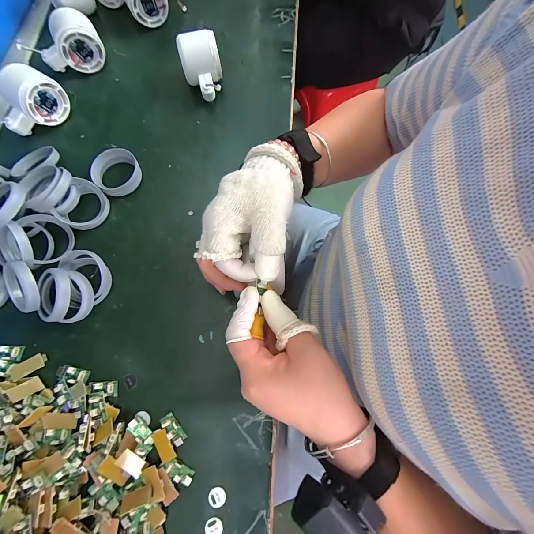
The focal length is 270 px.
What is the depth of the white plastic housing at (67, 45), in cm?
38.6
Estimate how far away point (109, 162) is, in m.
0.34
